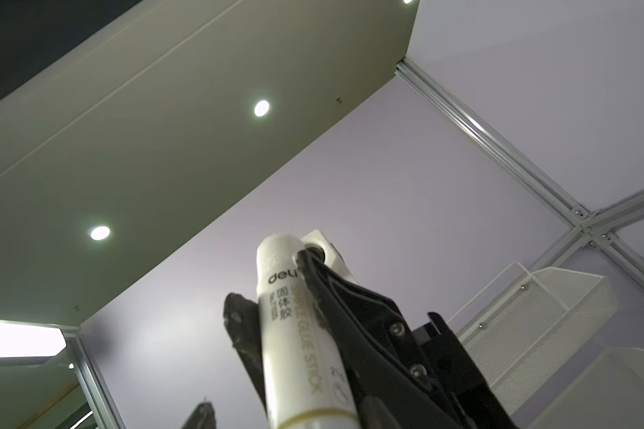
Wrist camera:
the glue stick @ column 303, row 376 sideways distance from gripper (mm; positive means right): +4
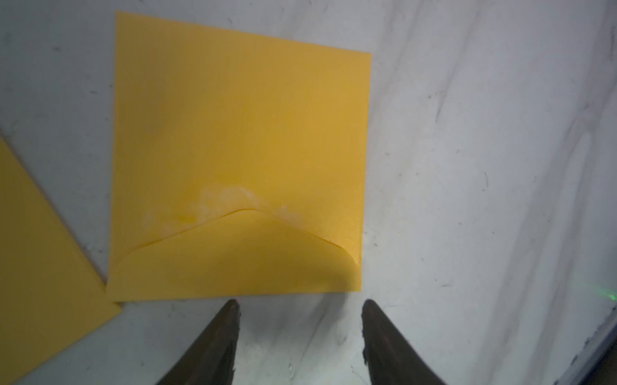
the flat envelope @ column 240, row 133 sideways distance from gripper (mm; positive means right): -28
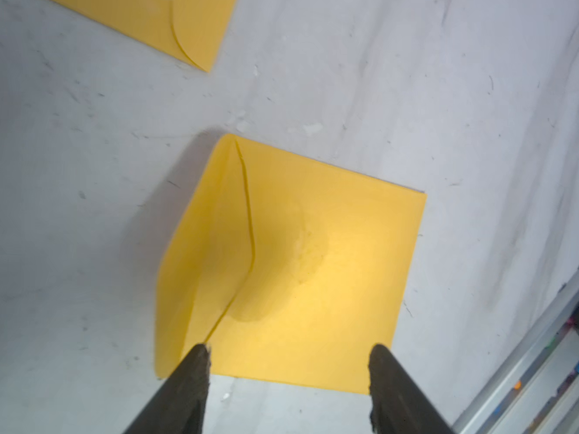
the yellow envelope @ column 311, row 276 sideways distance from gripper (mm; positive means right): +10
